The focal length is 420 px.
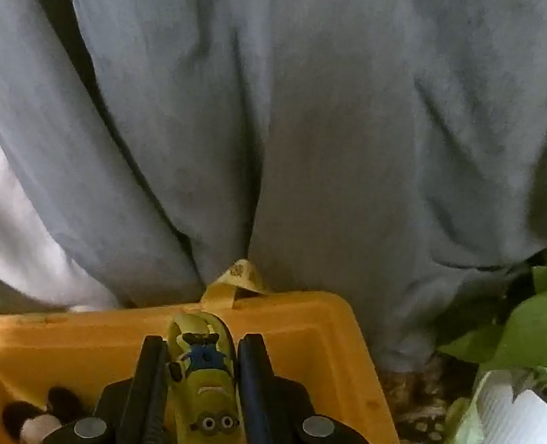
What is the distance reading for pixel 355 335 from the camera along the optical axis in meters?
0.240

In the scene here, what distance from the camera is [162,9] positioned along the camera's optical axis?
0.208 m

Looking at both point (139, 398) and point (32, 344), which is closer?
point (139, 398)

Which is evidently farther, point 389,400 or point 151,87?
point 389,400

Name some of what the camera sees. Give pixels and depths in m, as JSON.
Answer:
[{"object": "yellow-green minion-print pack", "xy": [206, 396], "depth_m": 0.104}, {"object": "patterned cloth", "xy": [420, 382], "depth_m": 0.351}]

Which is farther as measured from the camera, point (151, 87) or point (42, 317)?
point (42, 317)

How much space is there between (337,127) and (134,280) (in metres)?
0.190

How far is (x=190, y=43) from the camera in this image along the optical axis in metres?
0.226

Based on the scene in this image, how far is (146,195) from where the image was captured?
0.884ft

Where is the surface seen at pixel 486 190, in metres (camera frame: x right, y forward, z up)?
(0.167, 0.295, 0.025)

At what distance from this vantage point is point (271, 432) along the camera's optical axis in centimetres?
7.8

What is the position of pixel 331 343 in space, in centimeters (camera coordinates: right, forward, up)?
(3.7, 24.7, -7.3)

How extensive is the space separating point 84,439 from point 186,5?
8.83 inches

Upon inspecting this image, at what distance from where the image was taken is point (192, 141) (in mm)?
254

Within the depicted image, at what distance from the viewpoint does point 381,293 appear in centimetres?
29.3

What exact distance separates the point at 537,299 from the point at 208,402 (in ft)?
0.508

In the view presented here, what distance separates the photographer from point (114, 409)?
8.4 centimetres

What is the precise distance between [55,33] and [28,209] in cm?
20.6
